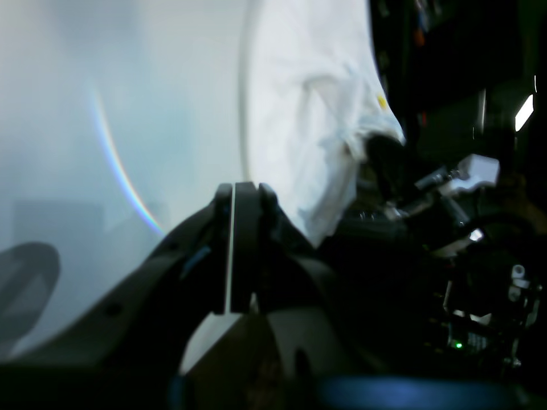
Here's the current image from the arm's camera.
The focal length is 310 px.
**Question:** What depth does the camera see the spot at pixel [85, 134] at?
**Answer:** I'd say 169mm.

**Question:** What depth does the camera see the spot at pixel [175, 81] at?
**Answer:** I'd say 225mm.

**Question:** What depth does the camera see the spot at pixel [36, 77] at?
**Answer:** I'd say 145mm.

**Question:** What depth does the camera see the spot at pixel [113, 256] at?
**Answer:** I'd say 191mm.

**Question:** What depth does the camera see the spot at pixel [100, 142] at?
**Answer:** I'd say 178mm.

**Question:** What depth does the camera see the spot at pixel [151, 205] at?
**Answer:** I'd say 215mm.

